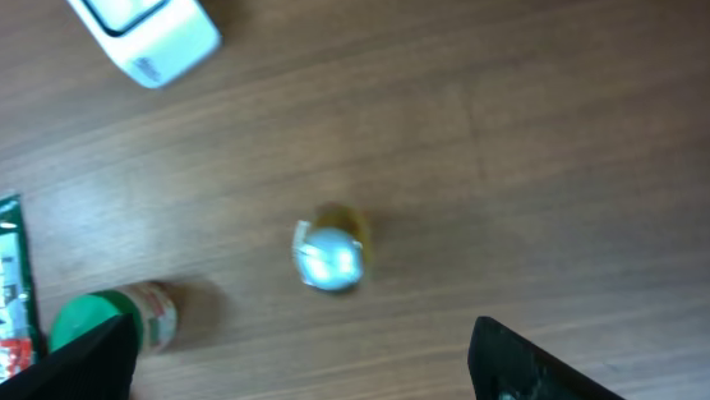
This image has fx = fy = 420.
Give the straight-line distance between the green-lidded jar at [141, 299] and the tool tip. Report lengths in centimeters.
approximately 28.3 cm
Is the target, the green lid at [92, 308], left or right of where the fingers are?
left
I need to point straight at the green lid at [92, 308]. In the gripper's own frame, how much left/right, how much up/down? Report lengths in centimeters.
left 15.8 cm, down 14.1 cm
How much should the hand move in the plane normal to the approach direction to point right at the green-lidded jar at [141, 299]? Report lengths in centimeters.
left 13.3 cm, down 15.5 cm
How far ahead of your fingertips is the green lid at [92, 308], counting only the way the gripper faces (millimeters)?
approximately 169 mm
